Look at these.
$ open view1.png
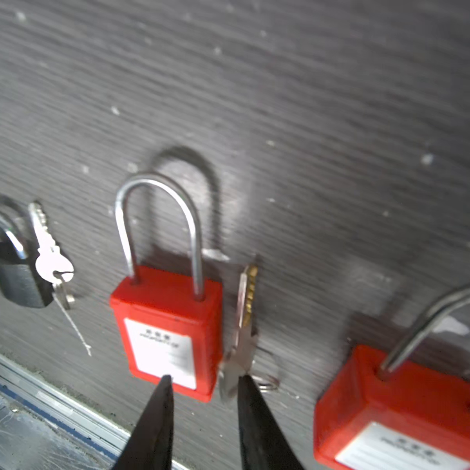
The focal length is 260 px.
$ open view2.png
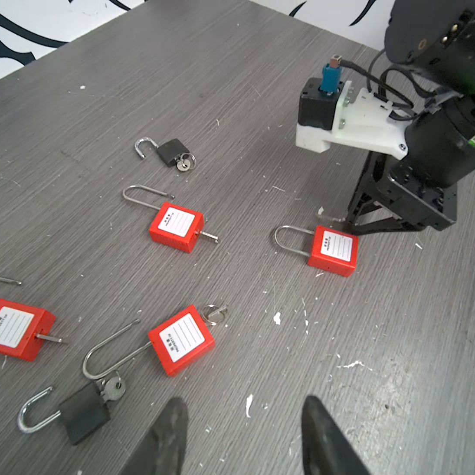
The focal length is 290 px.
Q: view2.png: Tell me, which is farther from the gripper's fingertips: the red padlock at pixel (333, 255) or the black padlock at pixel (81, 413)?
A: the red padlock
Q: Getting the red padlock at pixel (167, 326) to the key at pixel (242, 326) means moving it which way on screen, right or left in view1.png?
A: right
